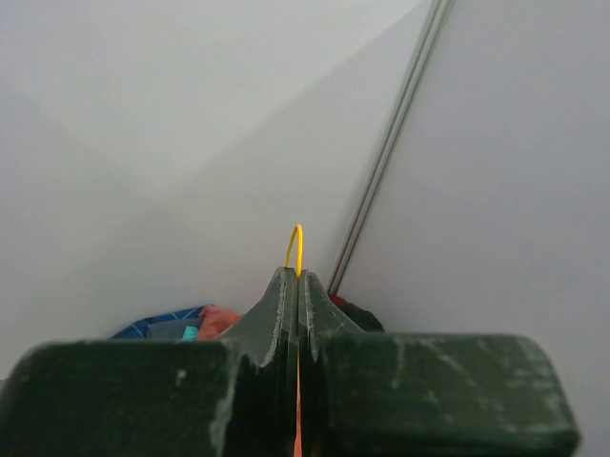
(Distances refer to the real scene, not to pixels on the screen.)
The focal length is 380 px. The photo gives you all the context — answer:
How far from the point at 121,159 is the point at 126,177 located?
0.113 feet

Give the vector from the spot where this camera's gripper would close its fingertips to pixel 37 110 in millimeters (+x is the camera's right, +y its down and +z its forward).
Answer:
(-384, -191, 385)

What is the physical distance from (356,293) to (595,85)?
748 mm

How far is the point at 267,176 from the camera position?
2.738 feet

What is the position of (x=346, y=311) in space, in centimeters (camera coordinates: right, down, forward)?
(10.1, 20.2, 92.9)

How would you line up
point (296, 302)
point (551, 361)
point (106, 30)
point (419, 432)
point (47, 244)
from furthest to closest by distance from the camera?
point (551, 361) > point (47, 244) > point (106, 30) > point (296, 302) > point (419, 432)

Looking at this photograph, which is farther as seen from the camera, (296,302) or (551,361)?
(551,361)

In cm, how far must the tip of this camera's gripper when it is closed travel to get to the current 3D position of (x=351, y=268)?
100.7

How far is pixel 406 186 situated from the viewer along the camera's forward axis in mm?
957

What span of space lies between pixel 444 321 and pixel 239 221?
0.544m

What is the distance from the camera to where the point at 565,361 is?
2.296 ft

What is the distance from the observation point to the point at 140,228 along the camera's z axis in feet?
2.375

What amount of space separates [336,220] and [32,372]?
40.48 inches

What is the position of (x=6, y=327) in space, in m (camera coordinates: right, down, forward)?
(-0.548, 0.178, 0.676)

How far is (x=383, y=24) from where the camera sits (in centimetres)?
79.3

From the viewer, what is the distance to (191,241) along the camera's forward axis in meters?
0.810

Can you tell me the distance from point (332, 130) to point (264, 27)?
28.2 centimetres

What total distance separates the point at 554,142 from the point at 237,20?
0.609 meters

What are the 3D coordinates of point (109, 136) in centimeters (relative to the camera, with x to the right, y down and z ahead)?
(-32.1, -15.4, 60.7)

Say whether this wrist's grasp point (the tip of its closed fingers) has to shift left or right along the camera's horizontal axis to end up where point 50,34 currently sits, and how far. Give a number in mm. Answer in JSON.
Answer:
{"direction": "left", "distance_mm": 341}

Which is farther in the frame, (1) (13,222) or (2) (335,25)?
(2) (335,25)

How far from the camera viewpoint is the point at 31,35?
49.0 cm

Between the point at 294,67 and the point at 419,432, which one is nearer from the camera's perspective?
the point at 419,432

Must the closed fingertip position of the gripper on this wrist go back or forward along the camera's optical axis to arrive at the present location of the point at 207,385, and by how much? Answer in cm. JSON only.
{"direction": "back", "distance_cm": 11.8}

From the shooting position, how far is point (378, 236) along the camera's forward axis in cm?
104.4

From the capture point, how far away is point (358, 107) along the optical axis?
0.876 m

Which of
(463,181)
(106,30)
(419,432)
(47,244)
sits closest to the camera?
(419,432)
